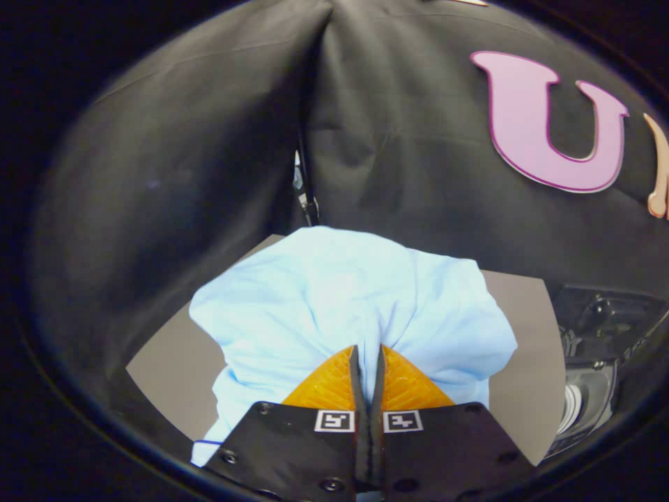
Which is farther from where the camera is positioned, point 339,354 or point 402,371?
point 339,354

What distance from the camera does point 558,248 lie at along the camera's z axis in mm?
274

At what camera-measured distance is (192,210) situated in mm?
263

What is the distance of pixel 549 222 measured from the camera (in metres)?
0.27

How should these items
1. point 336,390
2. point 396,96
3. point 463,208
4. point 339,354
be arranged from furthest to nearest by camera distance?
point 463,208 > point 396,96 > point 339,354 > point 336,390

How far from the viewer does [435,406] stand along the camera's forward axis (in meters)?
0.06

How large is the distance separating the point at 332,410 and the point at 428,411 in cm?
3.5

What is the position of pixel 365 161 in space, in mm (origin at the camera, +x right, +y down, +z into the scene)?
(48, -178, 364)

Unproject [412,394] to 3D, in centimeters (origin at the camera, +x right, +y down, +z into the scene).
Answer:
(3.0, 7.1, 7.5)

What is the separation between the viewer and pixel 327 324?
6.41 inches

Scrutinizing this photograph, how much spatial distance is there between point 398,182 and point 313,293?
0.29 meters

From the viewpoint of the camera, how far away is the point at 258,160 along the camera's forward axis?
31.1cm

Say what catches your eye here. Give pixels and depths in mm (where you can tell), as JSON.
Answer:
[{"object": "small square black-and-white marker", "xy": [334, 421], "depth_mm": 56}, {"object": "washing machine", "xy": [602, 328]}, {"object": "light blue garment", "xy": [348, 293]}, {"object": "grey tabletop", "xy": [166, 369]}]

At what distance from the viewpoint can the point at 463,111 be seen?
0.25 metres

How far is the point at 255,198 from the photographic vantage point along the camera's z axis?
33.4 cm

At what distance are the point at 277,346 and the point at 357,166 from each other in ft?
1.13

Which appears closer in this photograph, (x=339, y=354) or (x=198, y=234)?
(x=339, y=354)

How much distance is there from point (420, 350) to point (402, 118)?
0.37 m
